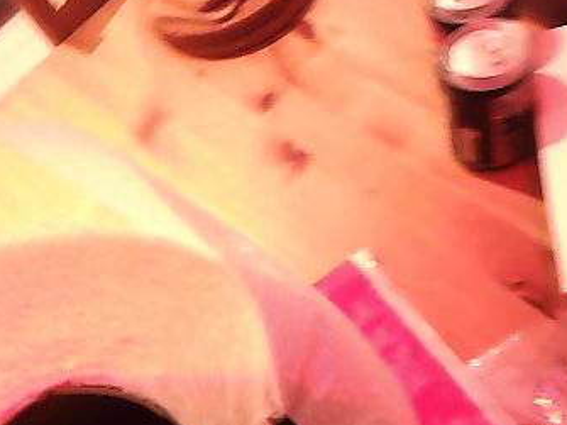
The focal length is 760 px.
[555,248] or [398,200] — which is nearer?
[555,248]

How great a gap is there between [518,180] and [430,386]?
18.7cm

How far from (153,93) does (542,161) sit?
397mm

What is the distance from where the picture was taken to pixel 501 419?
0.536 meters

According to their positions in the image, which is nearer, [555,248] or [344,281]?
[555,248]

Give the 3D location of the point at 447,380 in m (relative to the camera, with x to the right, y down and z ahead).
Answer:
(0.119, 0.122, 0.561)

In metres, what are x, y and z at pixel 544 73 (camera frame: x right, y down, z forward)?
(0.195, -0.103, 0.611)

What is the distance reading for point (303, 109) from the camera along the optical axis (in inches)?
28.89

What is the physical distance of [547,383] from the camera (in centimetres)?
54.2

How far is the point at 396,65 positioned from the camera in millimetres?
732

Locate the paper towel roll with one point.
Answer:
(75, 378)

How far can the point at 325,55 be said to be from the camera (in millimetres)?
762

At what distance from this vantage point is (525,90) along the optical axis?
1.883 ft

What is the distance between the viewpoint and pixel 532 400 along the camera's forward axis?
1.768 feet

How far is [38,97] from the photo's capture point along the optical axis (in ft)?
2.760

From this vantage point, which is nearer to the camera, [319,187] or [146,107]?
[319,187]

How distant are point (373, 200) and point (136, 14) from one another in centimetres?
38.4

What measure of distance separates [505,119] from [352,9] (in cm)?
25.8
